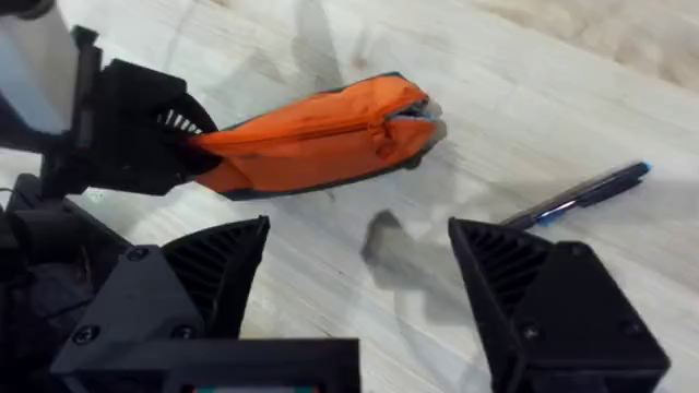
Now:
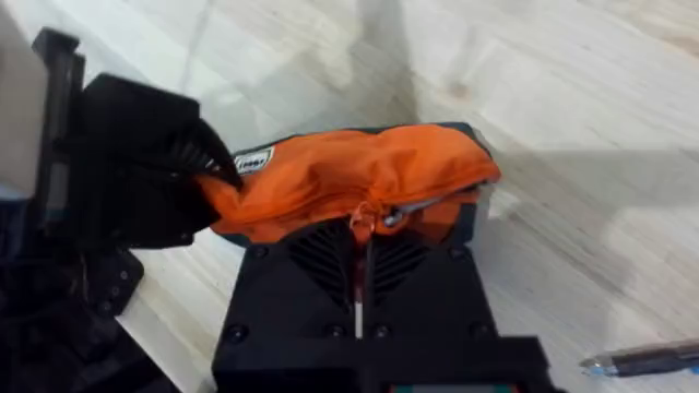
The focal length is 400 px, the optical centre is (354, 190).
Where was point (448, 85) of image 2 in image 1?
[352, 61]
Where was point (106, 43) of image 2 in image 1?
hidden
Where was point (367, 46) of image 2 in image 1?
[294, 43]
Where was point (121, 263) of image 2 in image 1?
[121, 246]
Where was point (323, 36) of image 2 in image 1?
[263, 42]
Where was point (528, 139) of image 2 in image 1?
hidden
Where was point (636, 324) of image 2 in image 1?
[503, 203]
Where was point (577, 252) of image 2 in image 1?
[457, 161]
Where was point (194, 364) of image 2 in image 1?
hidden
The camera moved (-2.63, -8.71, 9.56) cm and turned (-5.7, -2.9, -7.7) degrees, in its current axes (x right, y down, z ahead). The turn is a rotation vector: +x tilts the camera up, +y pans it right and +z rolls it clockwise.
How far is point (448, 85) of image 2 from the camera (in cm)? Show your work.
In image 1: (352, 61)
Lens distortion: small
With the camera's turn undone = (352, 61) rotated by (5.7, 2.9, 7.7) degrees = (393, 18)
Shift in y = 18 - 85 = -67 px
Pixels from centre = 18 - 190 = -172 px
Depth = (focal length * move down - pixels from centre * move ahead) / shift = (400 * (-8.71) - (-172) * 9.56) / (-67) = (-3484 - (-1644.32)) / (-67) = -1839.68 / (-67) = 27.5 cm
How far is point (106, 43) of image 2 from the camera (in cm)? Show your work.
In image 1: hidden, so can't triangulate
Depth ~ 38.7 cm
